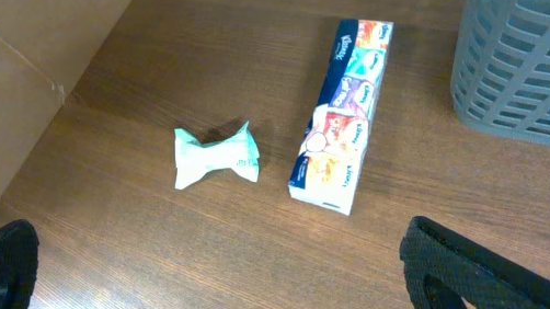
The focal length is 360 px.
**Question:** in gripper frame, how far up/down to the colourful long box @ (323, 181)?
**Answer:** Down by 17.6 cm

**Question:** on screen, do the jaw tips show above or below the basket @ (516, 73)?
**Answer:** Below

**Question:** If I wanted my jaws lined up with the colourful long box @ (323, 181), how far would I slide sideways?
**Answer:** Right by 10.6 cm

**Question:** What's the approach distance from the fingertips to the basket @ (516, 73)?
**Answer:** 22.1 cm

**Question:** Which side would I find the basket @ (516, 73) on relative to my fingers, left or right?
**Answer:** Right

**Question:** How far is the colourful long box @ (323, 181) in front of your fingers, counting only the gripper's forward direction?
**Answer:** 25.9 cm

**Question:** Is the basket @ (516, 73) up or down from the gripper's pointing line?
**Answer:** Down

